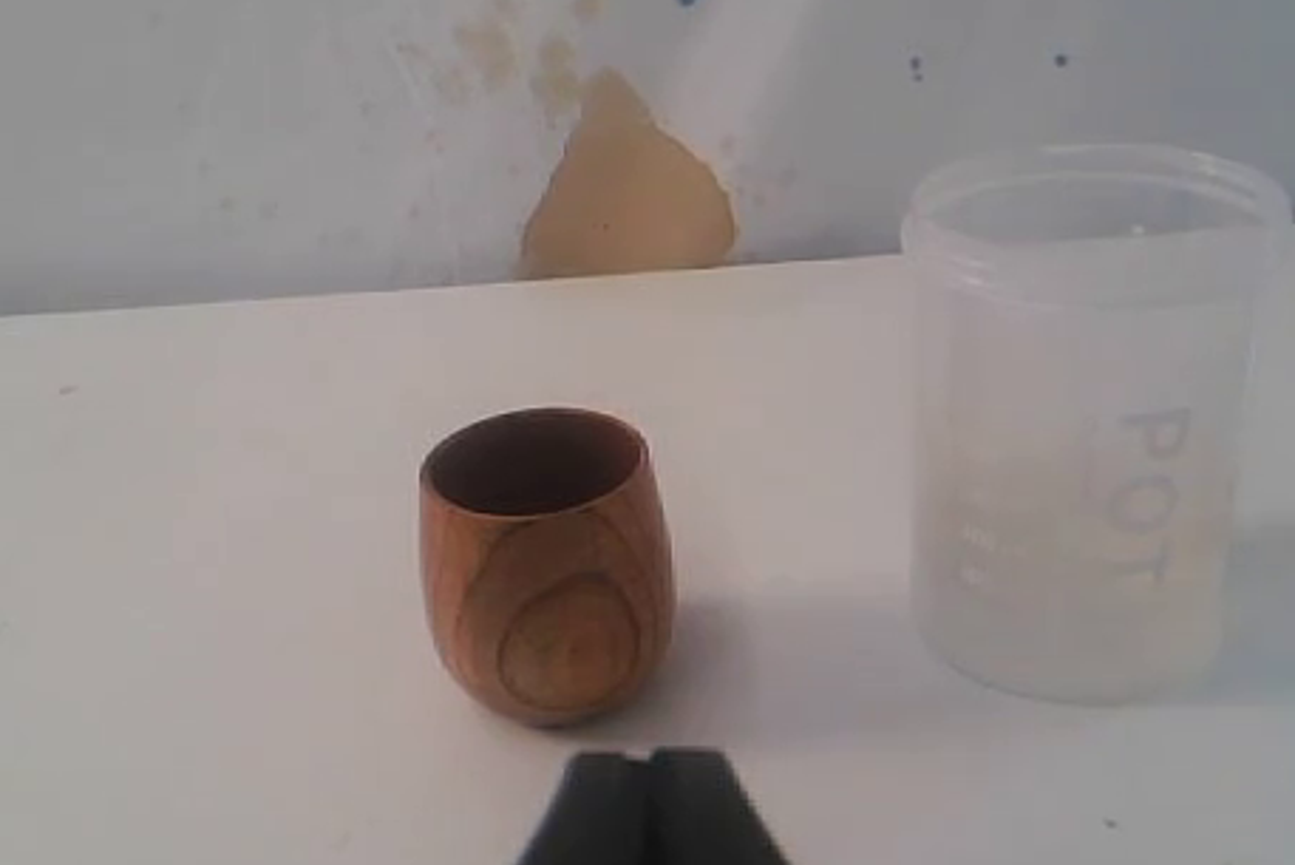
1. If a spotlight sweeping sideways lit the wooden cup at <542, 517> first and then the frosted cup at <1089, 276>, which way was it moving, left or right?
right
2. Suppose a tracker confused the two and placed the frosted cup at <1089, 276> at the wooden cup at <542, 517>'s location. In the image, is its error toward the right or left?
left
